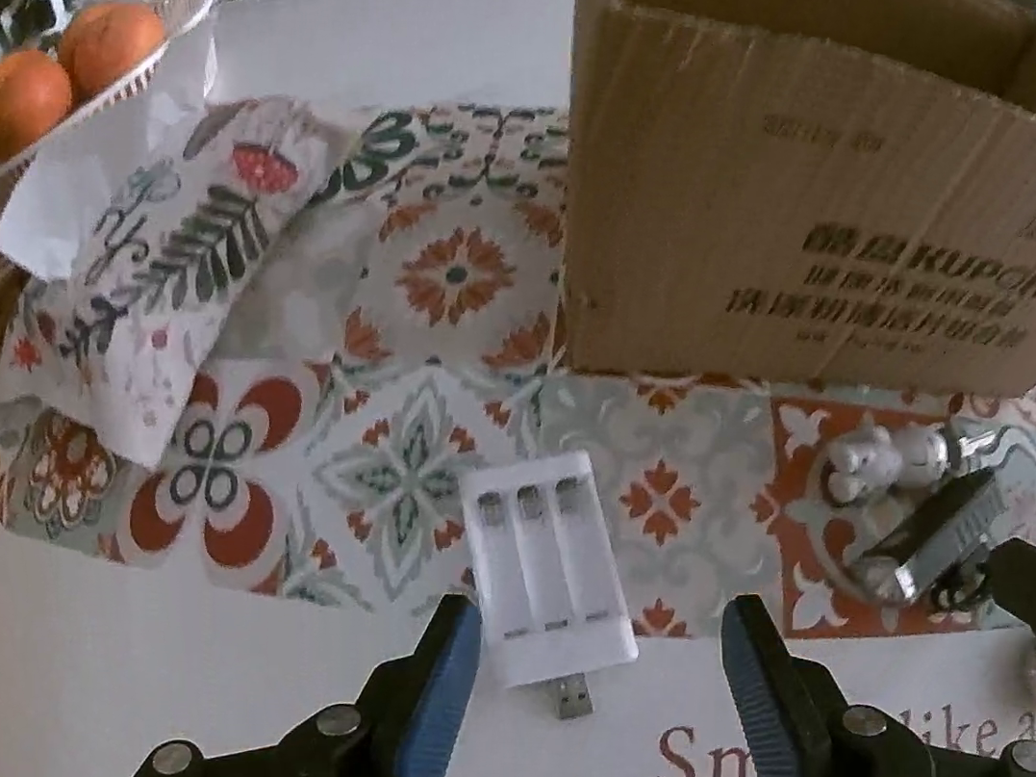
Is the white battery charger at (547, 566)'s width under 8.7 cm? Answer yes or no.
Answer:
Yes
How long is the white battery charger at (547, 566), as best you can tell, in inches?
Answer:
Around 2.9 in
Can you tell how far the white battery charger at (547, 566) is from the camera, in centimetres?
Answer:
Around 19.8 cm
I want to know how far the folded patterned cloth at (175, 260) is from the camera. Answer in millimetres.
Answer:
Around 188 mm
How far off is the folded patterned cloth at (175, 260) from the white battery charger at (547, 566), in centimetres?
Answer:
Around 19.8 cm
